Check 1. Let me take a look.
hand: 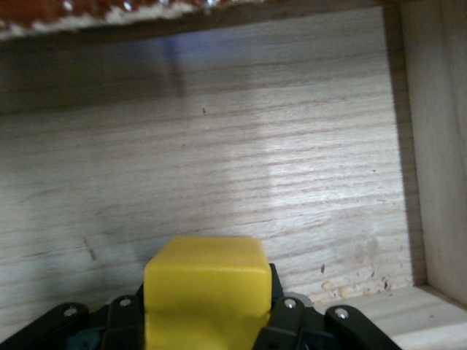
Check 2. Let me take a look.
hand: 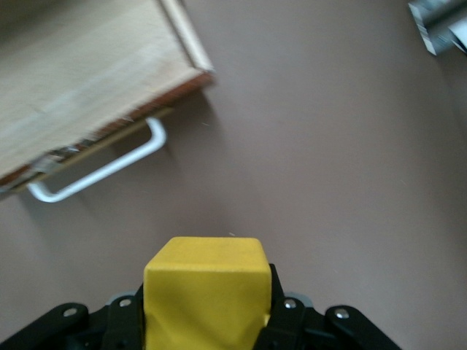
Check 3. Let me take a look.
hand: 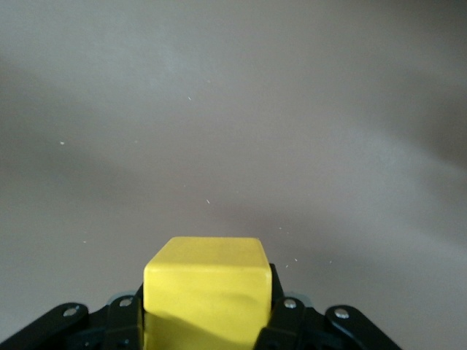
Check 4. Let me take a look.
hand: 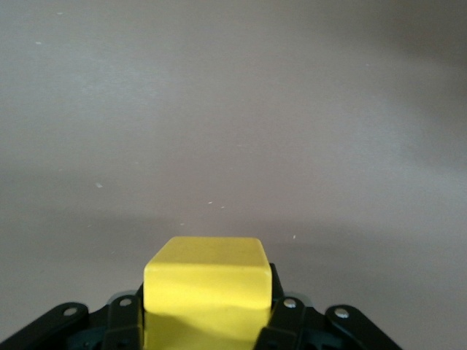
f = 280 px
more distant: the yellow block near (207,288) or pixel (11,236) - Pixel (11,236)
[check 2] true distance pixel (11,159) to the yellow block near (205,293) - 14.5 inches
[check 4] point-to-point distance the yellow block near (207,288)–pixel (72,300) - 9.8 inches
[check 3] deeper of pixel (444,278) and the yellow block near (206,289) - Pixel (444,278)
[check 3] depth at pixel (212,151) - 15.4 inches
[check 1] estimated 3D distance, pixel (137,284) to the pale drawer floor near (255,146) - 4.1 inches
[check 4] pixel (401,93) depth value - 10.7 inches
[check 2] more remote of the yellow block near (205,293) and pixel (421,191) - Pixel (421,191)
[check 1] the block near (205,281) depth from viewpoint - 4.3 inches
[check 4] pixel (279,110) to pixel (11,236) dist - 11.4 inches
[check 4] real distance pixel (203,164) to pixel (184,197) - 1.5 inches
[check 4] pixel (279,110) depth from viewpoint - 10.7 inches
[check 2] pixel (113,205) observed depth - 18.7 inches
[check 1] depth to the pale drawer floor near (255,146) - 6.4 inches
